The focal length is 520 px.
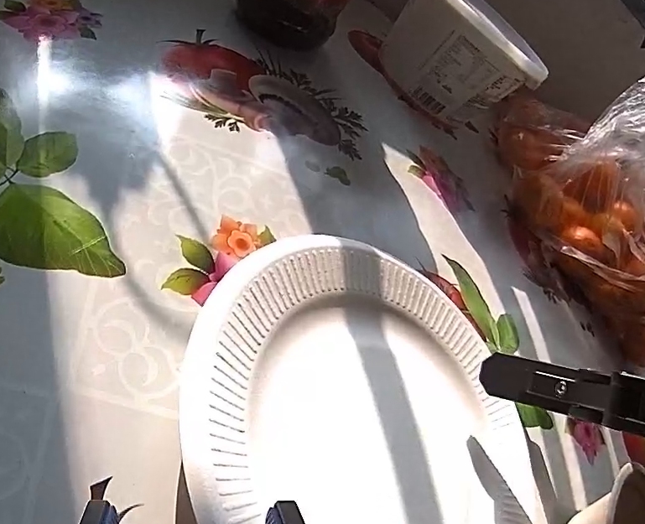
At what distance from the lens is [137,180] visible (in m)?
0.19

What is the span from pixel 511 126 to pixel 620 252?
0.453ft

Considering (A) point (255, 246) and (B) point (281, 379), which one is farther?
(A) point (255, 246)

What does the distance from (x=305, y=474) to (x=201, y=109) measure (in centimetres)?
16.9

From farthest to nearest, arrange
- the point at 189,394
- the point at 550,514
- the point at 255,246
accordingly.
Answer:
the point at 550,514, the point at 255,246, the point at 189,394

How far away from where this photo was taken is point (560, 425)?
0.28m

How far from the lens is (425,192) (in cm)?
30.7

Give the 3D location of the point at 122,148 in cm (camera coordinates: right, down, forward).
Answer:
(-7.7, -4.9, 19.6)

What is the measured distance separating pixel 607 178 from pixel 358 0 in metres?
0.27

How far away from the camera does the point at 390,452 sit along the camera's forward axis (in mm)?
190

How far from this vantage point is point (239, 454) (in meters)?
0.14

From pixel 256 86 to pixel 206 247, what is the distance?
0.12 metres

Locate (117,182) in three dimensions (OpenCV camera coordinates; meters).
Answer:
(-0.075, -0.033, 0.185)

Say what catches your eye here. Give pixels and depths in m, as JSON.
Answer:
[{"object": "white ribbed foam plate", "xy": [358, 427], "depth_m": 0.187}, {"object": "white tub", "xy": [458, 41], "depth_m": 0.326}]

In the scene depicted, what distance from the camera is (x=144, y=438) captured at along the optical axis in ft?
0.46

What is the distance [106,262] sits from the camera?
16.4 centimetres

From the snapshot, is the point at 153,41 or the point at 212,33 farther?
the point at 212,33

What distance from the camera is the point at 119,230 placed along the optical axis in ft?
0.57
